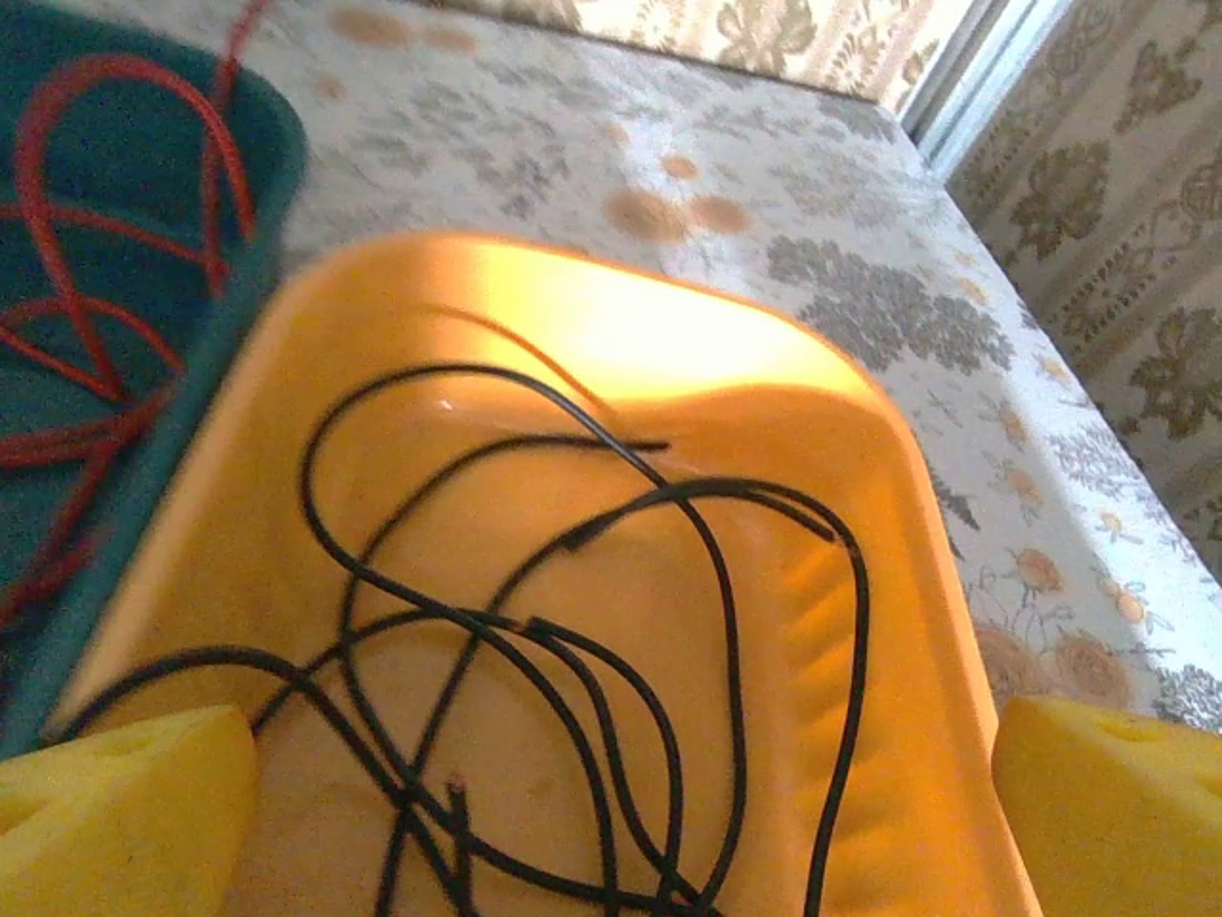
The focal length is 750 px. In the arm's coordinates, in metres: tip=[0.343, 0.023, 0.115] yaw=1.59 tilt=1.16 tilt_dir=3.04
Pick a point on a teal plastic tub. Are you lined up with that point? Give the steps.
Teal plastic tub: pixel (125, 148)
Where the gripper would land, going straight down: (518, 886)
Gap right in the image ≈ -0.141 m
Gap up in the image ≈ 0.191 m
Image right, in the arm's axes = (cos(yaw), sin(yaw)) = (cos(1.59), sin(1.59)) = (-0.019, 1.000)
Image up, in the arm's axes = (-sin(yaw), cos(yaw)) = (-1.000, -0.019)
Move = gap right × image right + gap up × image up = -0.141 × (-0.019, 1.000) + 0.191 × (-1.000, -0.019) = (-0.188, -0.145) m
Target = tip + move = (0.343, 0.023) + (-0.188, -0.145) = (0.155, -0.122) m
Distance to move = √((-0.188)² + (-0.145)²) = 0.237 m
Lined up (within 0.02 m)? 0.237 ≥ 0.02, so no
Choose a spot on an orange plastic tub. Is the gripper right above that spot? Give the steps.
Orange plastic tub: pixel (749, 396)
Where the gripper would land, going straight down: (518, 886)
Gap right in the image ≈ 0.055 m
Gap up in the image ≈ 0.125 m
Image right, in the arm's axes = (cos(yaw), sin(yaw)) = (cos(1.59), sin(1.59)) = (-0.019, 1.000)
Image up, in the arm's axes = (-sin(yaw), cos(yaw)) = (-1.000, -0.019)
Move = gap right × image right + gap up × image up = 0.055 × (-0.019, 1.000) + 0.125 × (-1.000, -0.019) = (-0.126, 0.053) m
Target = tip + move = (0.343, 0.023) + (-0.126, 0.053) = (0.217, 0.076) m
Distance to move = √((-0.126)² + 0.053²) = 0.137 m
Lined up (within 0.02 m)? 0.137 ≥ 0.02, so no
